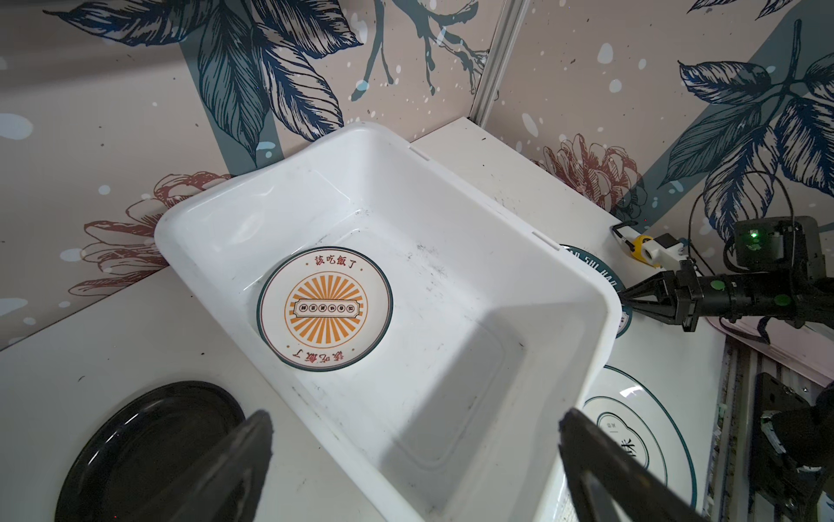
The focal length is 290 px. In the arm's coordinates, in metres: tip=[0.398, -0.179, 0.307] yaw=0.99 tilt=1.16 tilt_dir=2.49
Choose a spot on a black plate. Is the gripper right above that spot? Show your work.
Black plate: at (153, 447)
Where the gripper would land: (382, 473)
Gap right in the picture ≈ -0.227 m
Gap up in the picture ≈ 0.032 m
Picture right, in the arm's axes = (cos(yaw), sin(yaw)) = (cos(0.99), sin(0.99)) = (0.549, 0.836)
Picture up, in the arm's axes = (-sin(yaw), cos(yaw)) = (-0.836, 0.549)
Move = gap right × picture right + gap up × picture up = -0.227 × (0.549, 0.836) + 0.032 × (-0.836, 0.549) = (-0.151, -0.172) m
Target = tip + move = (0.398, -0.179) + (-0.151, -0.172) = (0.247, -0.351) m
Length of the move = √((-0.151)² + (-0.172)²) = 0.229 m
Lined up (within 0.02 m)? 0.229 ≥ 0.02, so no
